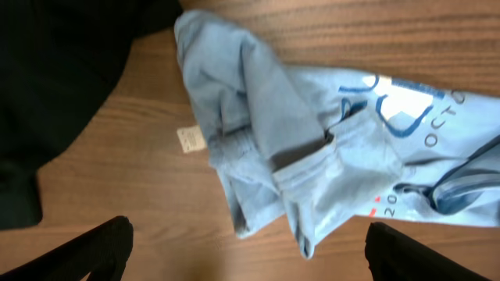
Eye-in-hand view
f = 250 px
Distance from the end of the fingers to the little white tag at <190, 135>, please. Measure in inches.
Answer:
Approximately 6.7 inches.
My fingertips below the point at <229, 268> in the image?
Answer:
No.
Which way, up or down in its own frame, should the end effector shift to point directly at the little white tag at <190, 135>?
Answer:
Down.
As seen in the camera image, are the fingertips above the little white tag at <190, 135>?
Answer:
No.
